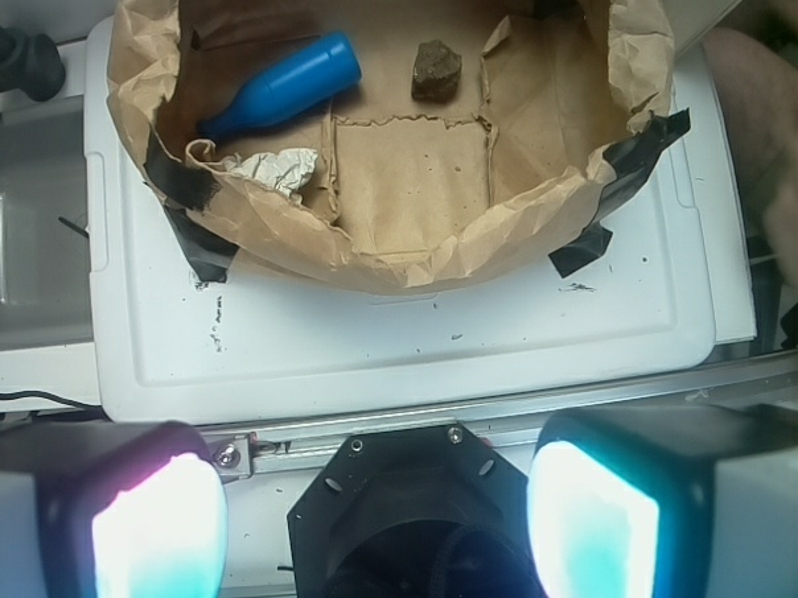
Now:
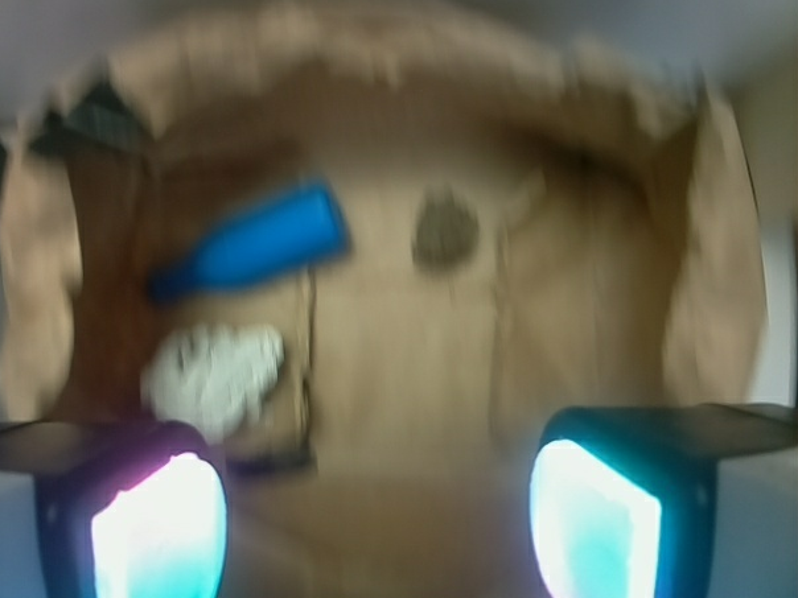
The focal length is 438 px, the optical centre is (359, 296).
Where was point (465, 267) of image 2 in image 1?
[455, 102]
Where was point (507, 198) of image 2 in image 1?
[482, 48]
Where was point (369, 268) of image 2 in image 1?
[378, 109]
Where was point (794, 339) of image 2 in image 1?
[729, 147]
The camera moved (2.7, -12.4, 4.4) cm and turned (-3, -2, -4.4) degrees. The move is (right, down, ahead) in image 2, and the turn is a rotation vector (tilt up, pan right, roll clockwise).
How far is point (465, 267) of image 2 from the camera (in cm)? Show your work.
Match in image 1: (455, 102)
Lens distortion: small
With the camera's turn undone = (455, 102) rotated by (3, 2, 4.4) degrees = (490, 81)
Shift in y = 81 - 267 = -186 px
Pixels from centre = 81 - 296 = -215 px
Depth = (focal length × move down - pixels from centre × move ahead) / shift = (438 × (-12.4) - (-215) × 4.4) / (-186) = (-5431.2 - (-946)) / (-186) = -4485.2 / (-186) = 24.1 cm
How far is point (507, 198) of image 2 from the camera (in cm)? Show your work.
Match in image 1: (482, 48)
Lens distortion: too large to triangulate
Depth by eye ≈ 23.3 cm
